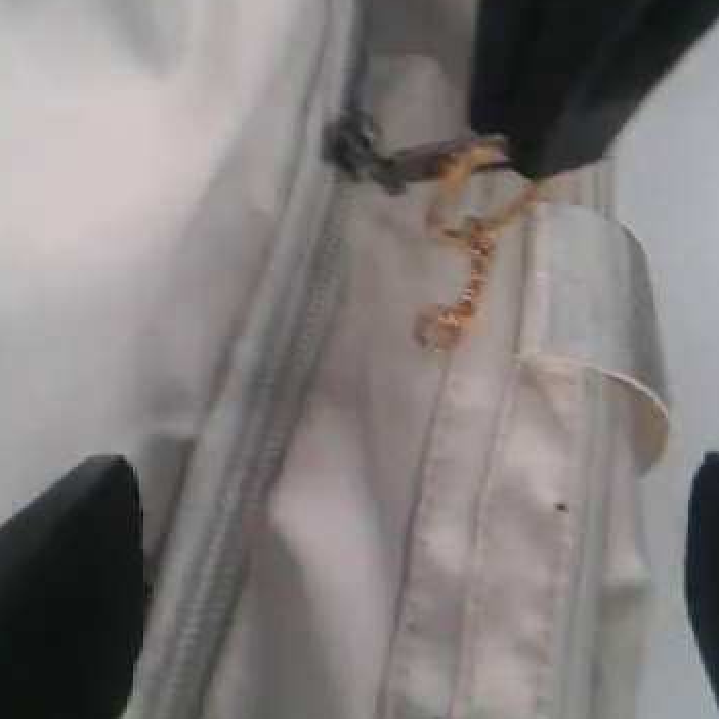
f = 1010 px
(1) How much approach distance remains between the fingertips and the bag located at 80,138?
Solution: About 5.1 inches.
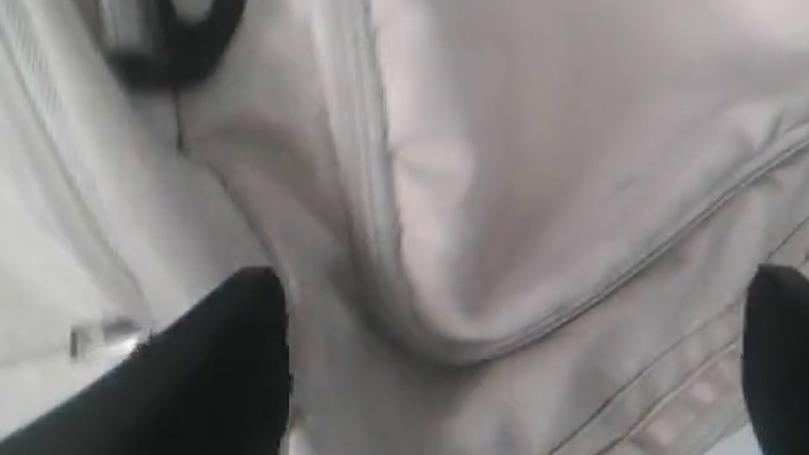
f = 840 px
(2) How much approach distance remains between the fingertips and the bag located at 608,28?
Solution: About 9.7 inches.
